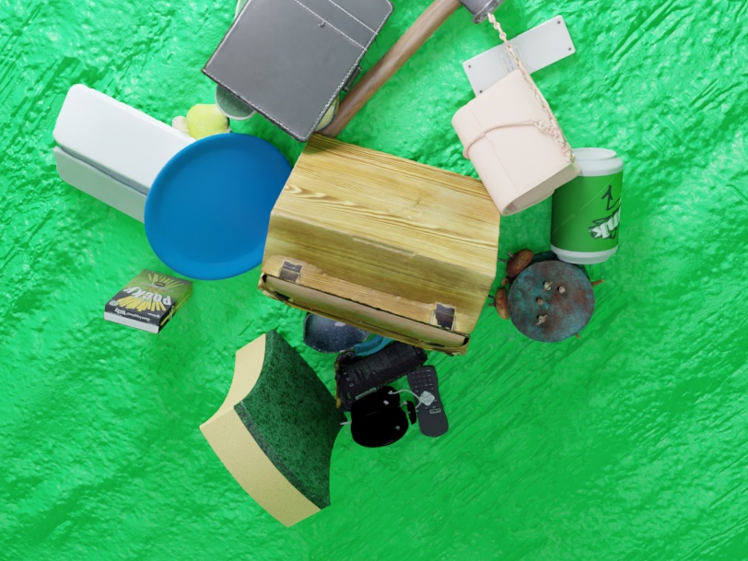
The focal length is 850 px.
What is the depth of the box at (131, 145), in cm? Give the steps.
Opposite edges: (69, 89), (183, 148)
Actual span parallel to the image plane ~ 18.2 cm
Span in the image = sqrt((183 - 69)**2 + (148 - 89)**2) = 128 px
Depth = focal length * actual span / span in the image = 850 * 18.2 / 128 = 120.9 cm
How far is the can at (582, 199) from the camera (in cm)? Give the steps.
Opposite edges: (589, 147), (582, 264)
Actual span parallel to the image plane ~ 15.5 cm
Span in the image = sqrt((589 - 582)**2 + (264 - 147)**2) = 117 px
Depth = focal length * actual span / span in the image = 850 * 15.5 / 117 = 112.6 cm
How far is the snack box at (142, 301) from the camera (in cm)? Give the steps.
Opposite edges: (104, 317), (192, 284)
Actual span parallel to the image plane ~ 13.8 cm
Span in the image = sqrt((192 - 104)**2 + (317 - 284)**2) = 94 px
Depth = focal length * actual span / span in the image = 850 * 13.8 / 94 = 124.8 cm
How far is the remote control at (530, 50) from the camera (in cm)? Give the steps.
Opposite edges: (467, 79), (569, 32)
Actual span parallel to the image plane ~ 14.5 cm
Span in the image = sqrt((569 - 467)**2 + (79 - 32)**2) = 112 px
Depth = focal length * actual span / span in the image = 850 * 14.5 / 112 = 110.0 cm
